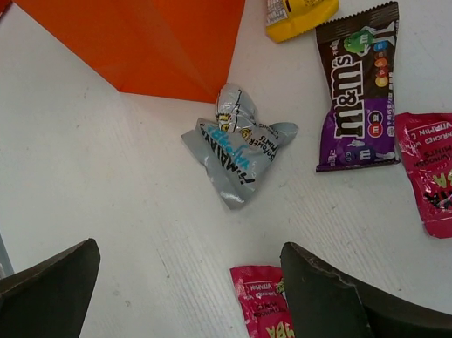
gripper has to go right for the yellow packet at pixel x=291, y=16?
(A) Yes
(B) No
A
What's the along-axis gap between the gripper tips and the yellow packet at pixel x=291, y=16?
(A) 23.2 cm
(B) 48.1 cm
A
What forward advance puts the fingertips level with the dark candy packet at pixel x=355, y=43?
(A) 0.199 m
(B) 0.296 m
A
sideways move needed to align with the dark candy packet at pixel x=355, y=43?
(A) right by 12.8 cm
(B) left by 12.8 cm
A
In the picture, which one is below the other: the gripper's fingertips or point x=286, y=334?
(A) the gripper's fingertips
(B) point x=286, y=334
B
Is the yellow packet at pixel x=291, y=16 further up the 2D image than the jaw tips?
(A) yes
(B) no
A
